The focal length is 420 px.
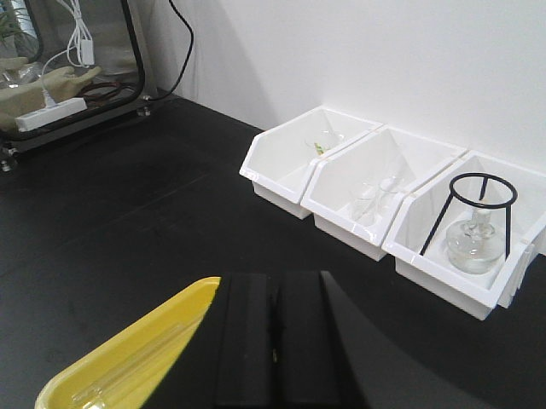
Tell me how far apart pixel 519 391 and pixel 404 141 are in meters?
0.43

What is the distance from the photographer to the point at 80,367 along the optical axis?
0.50 metres

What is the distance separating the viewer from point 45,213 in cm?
83.5

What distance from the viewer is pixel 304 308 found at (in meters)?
0.10

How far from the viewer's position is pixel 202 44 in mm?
1115

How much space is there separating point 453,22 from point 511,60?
0.326ft

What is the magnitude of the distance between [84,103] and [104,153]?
0.672 ft

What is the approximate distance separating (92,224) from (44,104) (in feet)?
1.57

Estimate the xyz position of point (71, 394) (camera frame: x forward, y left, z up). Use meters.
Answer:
(0.492, 0.231, -0.233)

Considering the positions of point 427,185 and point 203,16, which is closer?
point 427,185

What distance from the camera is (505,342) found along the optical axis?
1.725 ft

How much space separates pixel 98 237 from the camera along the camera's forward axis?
76.0 centimetres

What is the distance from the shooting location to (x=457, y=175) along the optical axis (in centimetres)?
60.0

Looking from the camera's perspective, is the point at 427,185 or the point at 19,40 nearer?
the point at 427,185

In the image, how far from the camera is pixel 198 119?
3.805ft

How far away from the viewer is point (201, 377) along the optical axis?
0.242 feet

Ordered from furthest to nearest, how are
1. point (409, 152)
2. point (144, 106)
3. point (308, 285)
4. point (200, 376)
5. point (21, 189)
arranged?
point (144, 106)
point (21, 189)
point (409, 152)
point (308, 285)
point (200, 376)

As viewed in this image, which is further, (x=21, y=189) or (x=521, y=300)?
(x=21, y=189)

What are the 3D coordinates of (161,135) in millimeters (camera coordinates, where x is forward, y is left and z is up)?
(1095, 286, 145)

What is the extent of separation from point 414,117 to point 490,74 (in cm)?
14.7

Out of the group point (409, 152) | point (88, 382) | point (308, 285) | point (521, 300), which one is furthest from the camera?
point (409, 152)

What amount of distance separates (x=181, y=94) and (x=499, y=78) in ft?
3.04

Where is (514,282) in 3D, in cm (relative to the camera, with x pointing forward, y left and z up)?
(53.7, -30.0, -11.4)
